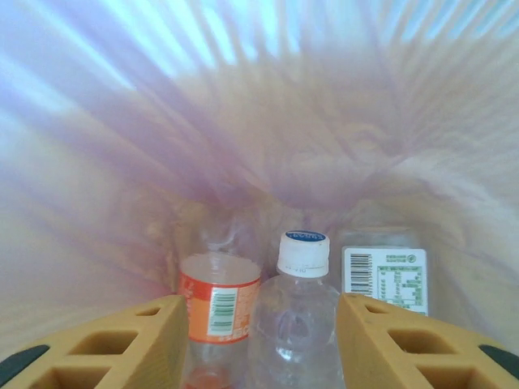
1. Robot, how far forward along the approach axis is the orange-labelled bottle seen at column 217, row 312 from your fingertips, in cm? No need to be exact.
8
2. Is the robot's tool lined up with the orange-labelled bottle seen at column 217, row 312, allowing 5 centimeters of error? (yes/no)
no
